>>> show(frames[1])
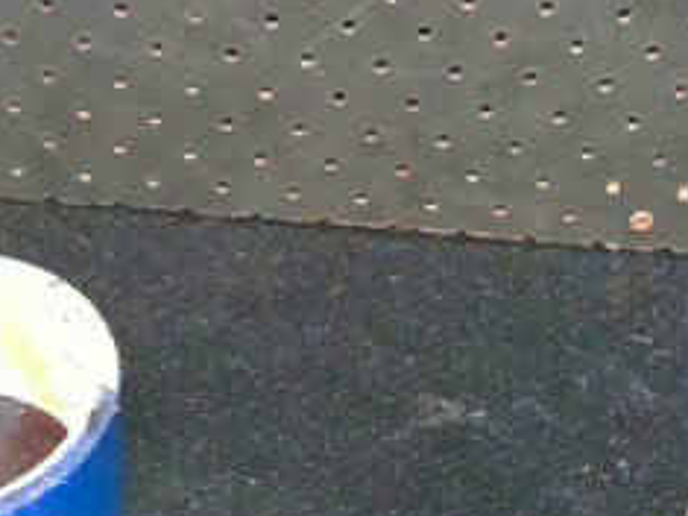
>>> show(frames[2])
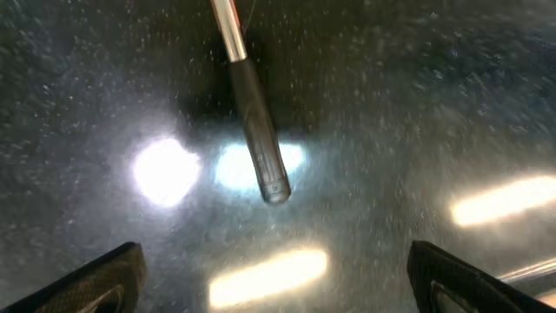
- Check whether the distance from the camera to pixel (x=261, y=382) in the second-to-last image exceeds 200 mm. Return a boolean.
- True
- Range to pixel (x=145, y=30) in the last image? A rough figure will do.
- 142 mm
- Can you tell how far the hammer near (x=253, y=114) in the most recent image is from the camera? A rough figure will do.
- 150 mm
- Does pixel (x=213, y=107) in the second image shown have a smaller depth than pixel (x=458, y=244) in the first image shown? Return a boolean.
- True
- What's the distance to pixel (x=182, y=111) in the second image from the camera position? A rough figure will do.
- 158 mm
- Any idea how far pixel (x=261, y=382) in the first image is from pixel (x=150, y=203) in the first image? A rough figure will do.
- 100 mm
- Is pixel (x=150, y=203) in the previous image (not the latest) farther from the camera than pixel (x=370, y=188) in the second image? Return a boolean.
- True
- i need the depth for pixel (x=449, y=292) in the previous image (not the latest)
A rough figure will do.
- 340 mm
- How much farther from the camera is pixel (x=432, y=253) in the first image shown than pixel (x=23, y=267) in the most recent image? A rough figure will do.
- 181 mm
